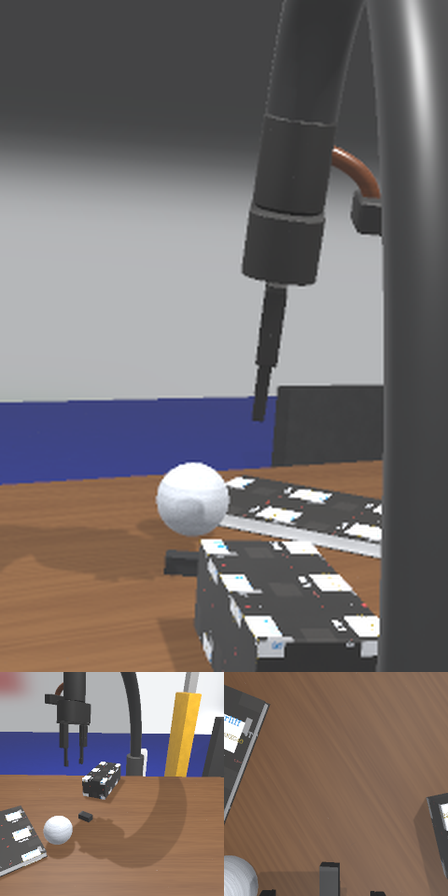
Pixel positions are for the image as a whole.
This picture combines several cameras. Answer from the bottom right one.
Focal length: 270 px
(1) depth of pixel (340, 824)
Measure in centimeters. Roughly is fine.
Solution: Approx. 30 cm.
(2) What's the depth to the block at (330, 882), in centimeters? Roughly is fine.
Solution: Approx. 28 cm.
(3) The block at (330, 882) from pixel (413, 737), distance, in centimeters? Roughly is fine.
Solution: Approx. 17 cm.
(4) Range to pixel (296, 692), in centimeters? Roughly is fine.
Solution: Approx. 30 cm.
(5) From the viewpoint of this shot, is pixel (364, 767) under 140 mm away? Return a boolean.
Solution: False
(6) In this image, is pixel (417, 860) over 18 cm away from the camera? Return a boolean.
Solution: True
